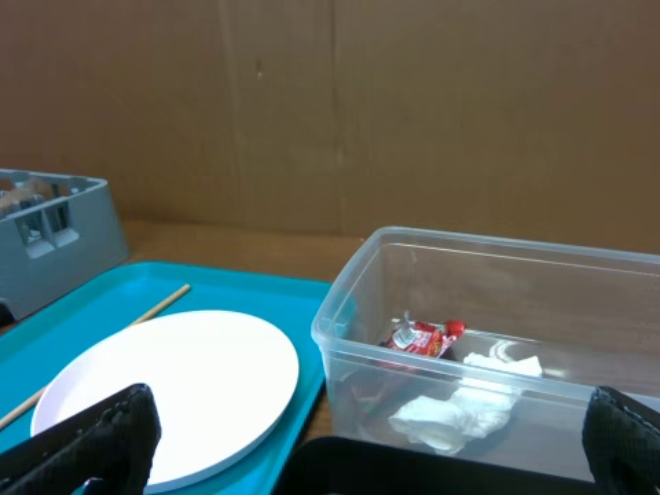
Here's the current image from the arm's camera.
- lateral gap from the fingertips to the plate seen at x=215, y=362: left by 5.2 inches
- fingers to the plate forward along the approach axis: 9.0 inches
